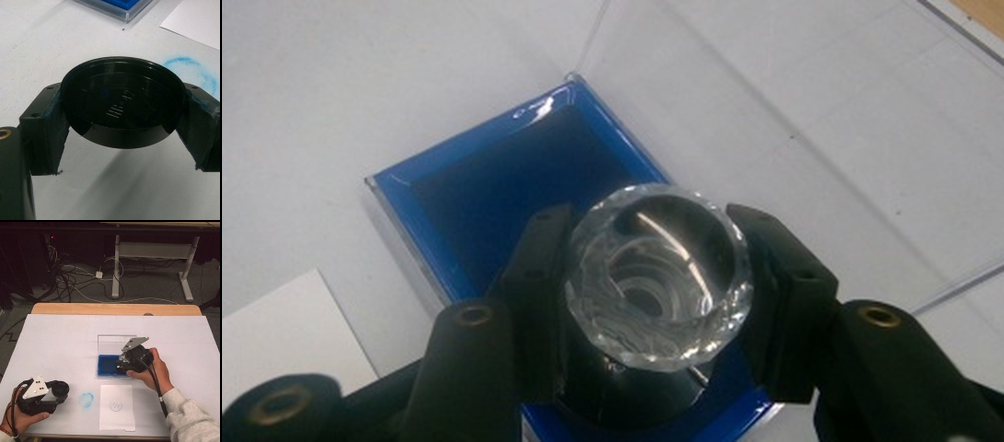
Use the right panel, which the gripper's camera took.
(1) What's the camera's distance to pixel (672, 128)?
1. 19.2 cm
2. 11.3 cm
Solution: 1
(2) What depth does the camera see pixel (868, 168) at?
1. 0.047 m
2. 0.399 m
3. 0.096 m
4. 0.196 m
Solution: 4
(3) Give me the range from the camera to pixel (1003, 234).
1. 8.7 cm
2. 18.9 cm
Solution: 2
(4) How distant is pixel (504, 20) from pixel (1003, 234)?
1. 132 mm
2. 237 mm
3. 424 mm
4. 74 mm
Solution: 2
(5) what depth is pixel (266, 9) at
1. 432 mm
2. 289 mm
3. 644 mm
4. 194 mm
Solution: 4
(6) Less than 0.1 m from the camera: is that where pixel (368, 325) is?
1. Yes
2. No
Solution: 2
